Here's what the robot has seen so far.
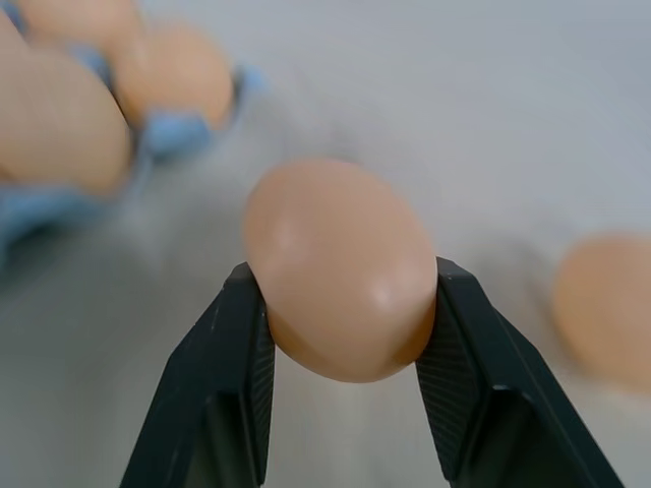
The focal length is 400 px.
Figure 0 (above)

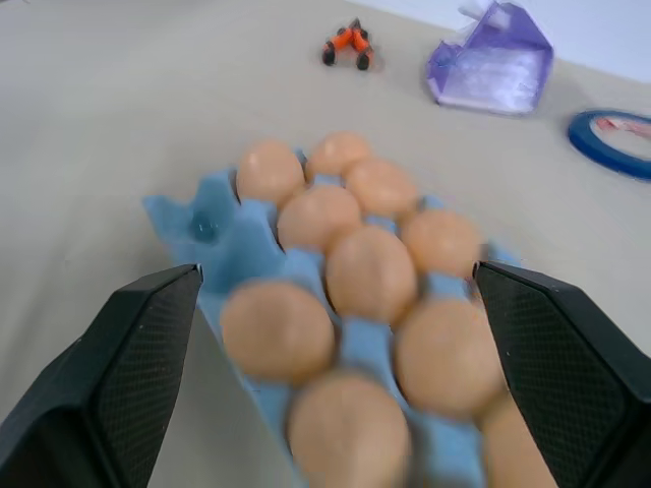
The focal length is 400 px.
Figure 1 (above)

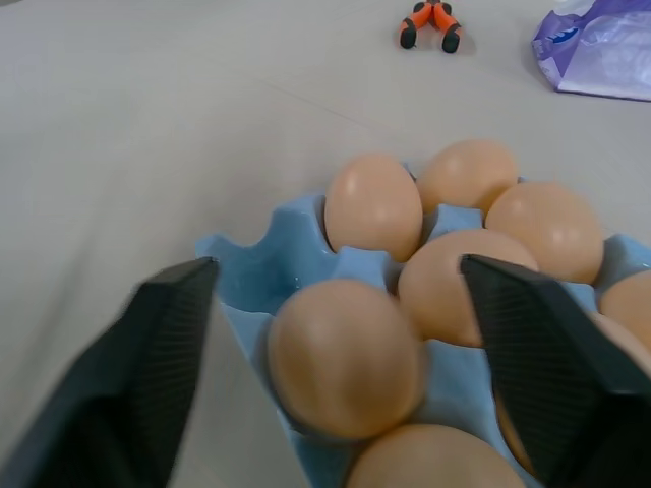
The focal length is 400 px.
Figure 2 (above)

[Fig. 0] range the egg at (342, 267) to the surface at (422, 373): 1.2 in
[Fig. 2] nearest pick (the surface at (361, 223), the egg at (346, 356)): the egg at (346, 356)
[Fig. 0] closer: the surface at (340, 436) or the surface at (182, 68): the surface at (340, 436)
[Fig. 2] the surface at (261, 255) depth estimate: 6.6 in
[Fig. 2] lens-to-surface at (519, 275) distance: 3.1 in
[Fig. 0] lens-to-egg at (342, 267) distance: 2.7 in
